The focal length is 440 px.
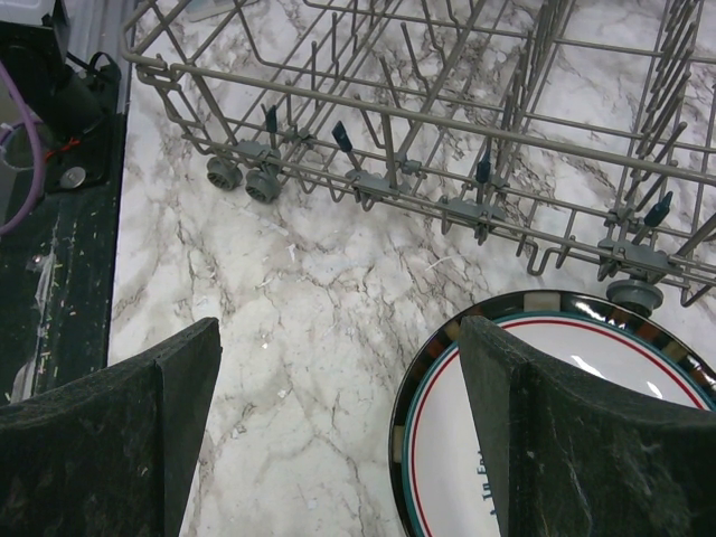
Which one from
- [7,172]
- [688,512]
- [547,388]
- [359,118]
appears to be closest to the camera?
[688,512]

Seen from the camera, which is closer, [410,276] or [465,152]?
[410,276]

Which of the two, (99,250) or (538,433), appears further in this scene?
(99,250)

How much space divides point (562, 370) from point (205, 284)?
0.36 m

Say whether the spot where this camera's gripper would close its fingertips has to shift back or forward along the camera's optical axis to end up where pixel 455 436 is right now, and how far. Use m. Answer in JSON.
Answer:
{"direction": "forward", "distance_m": 0.140}

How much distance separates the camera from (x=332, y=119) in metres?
0.47

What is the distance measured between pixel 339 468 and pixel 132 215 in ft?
1.07

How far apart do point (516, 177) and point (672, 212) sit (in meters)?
0.13

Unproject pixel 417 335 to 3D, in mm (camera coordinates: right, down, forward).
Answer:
(46, 52, 354)

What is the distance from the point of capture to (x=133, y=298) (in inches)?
16.02

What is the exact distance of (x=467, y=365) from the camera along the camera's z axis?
142 mm

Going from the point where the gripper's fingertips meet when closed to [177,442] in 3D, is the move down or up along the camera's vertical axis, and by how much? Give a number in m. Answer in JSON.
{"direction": "down", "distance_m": 0.025}

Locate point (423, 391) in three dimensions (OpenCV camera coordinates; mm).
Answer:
(42, 80, 292)

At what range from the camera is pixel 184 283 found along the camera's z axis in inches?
16.02

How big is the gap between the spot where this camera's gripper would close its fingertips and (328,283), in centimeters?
23.8

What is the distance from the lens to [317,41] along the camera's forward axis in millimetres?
541

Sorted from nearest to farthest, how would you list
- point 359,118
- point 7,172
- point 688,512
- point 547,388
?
point 688,512 < point 547,388 < point 359,118 < point 7,172

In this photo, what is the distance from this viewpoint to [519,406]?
0.10 meters

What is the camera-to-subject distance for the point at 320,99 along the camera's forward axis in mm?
266

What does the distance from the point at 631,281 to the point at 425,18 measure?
40.3 cm

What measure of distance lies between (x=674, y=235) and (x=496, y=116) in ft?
0.64

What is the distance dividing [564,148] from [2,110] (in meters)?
0.67

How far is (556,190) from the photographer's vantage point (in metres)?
0.40

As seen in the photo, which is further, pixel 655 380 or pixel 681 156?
pixel 681 156

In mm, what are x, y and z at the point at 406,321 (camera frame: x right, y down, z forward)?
(38, 42, 361)

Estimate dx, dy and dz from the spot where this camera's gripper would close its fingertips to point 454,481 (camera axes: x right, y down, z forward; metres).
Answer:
(0.067, 0.115, 0.128)

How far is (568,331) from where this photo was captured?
305mm
